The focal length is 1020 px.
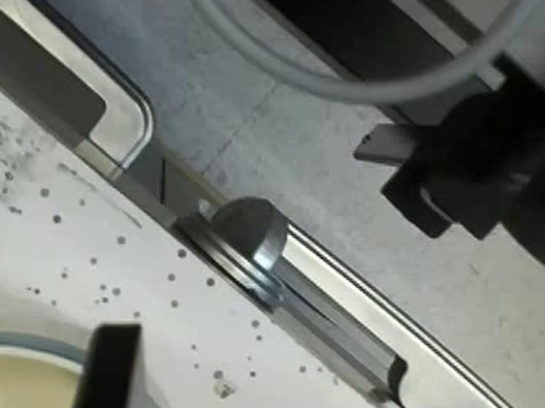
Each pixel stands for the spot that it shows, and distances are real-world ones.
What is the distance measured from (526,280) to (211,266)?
67.1cm

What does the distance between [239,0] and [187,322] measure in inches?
23.56

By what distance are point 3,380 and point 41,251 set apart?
0.051 meters

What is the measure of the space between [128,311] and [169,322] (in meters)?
0.015

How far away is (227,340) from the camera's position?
0.375m

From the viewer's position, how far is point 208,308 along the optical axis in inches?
14.66

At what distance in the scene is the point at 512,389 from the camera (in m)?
1.002

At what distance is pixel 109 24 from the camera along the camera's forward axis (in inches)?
36.36

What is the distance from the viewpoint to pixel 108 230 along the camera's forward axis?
0.366 meters

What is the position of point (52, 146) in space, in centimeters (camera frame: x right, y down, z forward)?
(-7.8, -2.0, 36.2)

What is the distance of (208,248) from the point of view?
0.396m

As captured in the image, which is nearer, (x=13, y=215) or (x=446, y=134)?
(x=446, y=134)

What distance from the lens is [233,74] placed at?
93.9 cm

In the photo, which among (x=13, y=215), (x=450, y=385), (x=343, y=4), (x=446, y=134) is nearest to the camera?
(x=446, y=134)

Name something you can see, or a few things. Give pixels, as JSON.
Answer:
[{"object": "cable", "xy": [367, 87]}]

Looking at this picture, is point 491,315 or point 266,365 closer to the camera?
point 266,365

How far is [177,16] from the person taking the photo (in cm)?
92.8

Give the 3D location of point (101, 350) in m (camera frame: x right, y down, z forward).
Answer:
(-0.025, 0.021, 0.145)
